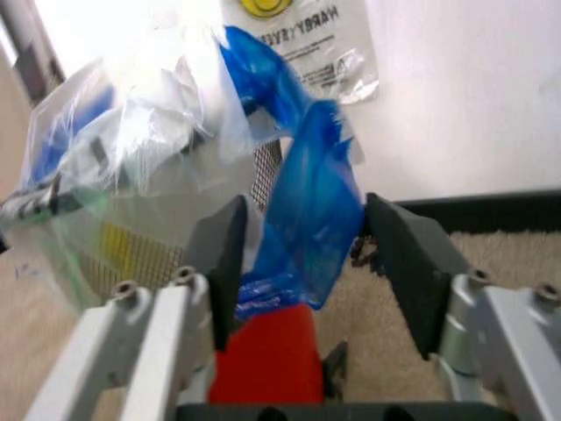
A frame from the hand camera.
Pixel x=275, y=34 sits 482 millimeters from the camera.
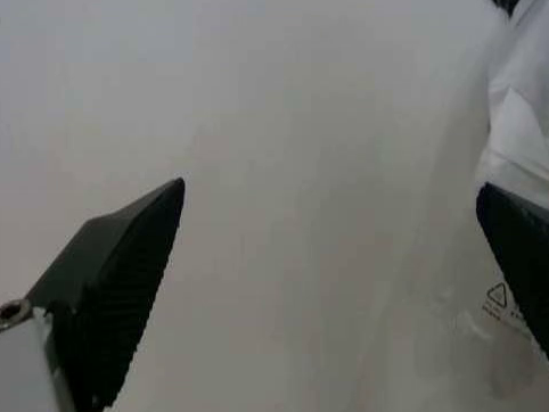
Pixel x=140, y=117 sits 442 millimeters from the camera.
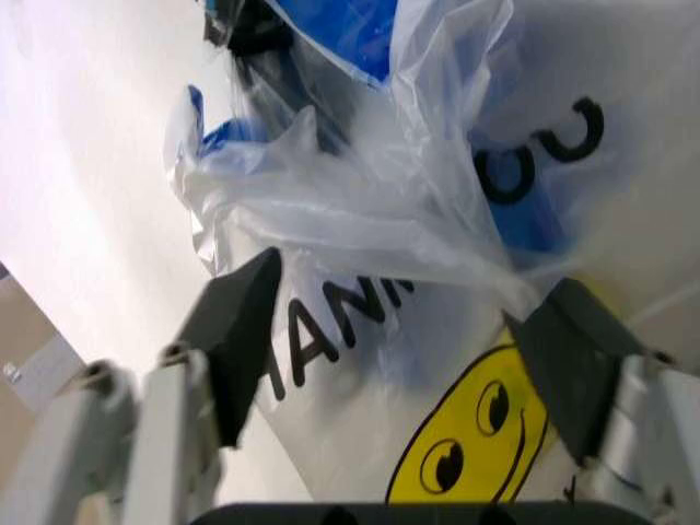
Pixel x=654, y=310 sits 161 millimeters from the camera.
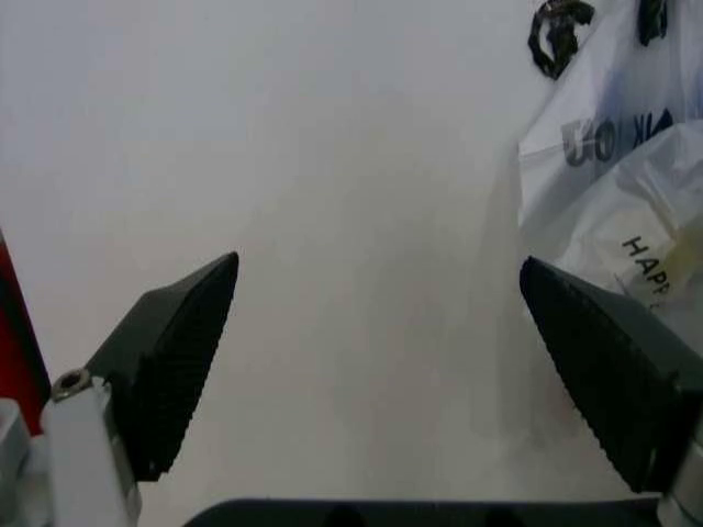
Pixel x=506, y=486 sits 498 millimeters from the camera.
